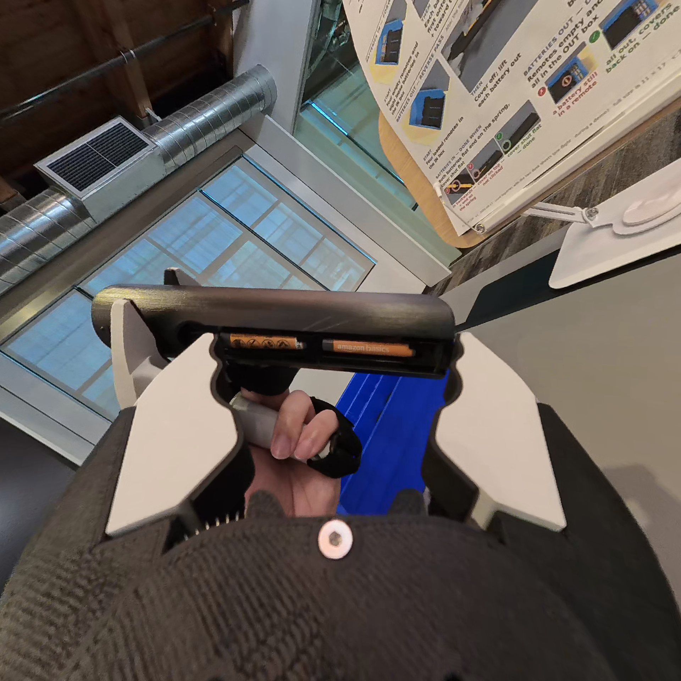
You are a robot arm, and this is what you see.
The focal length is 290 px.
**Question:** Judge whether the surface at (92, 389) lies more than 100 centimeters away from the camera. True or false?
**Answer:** True.

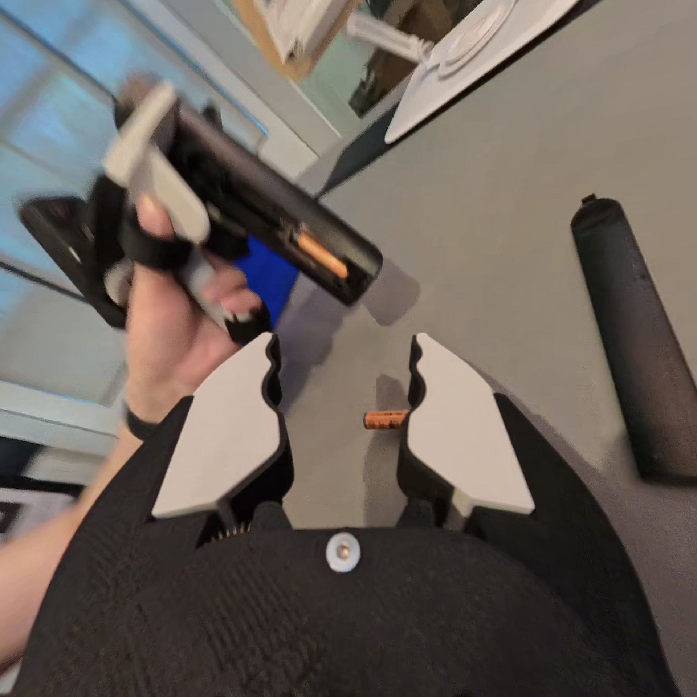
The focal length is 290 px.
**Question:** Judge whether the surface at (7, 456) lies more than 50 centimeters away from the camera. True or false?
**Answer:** True.

